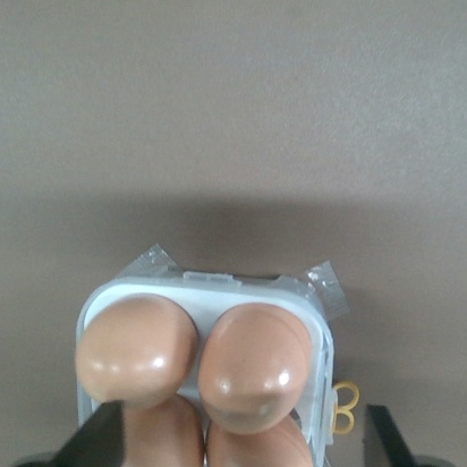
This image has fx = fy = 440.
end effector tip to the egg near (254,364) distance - 3 centimetres
